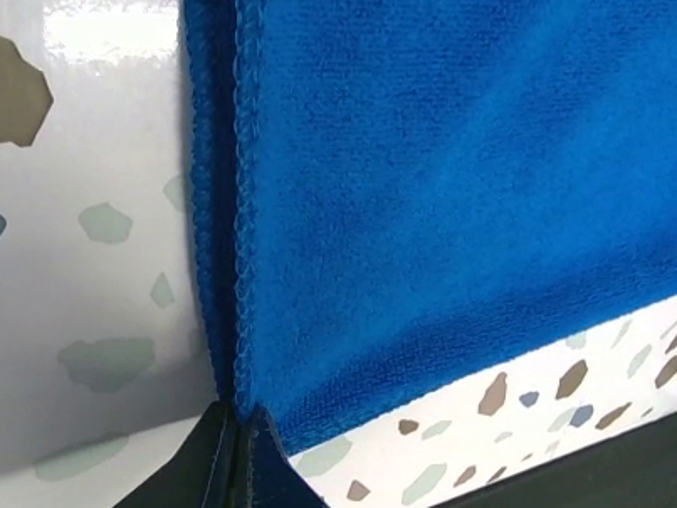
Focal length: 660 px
(1) distance from camera to the spot at pixel 592,229? Measure in inches. No need to be exact. Answer in JSON.
Solution: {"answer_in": 8}
(2) closer to camera: the spot at pixel 212,204 or the spot at pixel 177,375? Answer in JSON.
Solution: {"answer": "spot at pixel 212,204"}
(3) Not the pixel distance, the real one: how far is the spot at pixel 318,246 from the spot at pixel 545,320? Measure in inches. No need to be exact. Answer in JSON.
Solution: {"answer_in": 4}
(4) Estimate the camera's range to the spot at pixel 101,492. Measure in inches. No need to be exact. Answer in JSON.
Solution: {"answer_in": 6}
(5) Estimate how far the spot at pixel 212,204 lies from the spot at pixel 101,492 in the physical scene. Measure in inches. No need to be exact. Answer in JSON.
Solution: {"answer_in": 3}
(6) how far the spot at pixel 375,110 from the spot at pixel 177,375
Measure in inches. No need to be exact. Answer in JSON.
Solution: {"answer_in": 3}
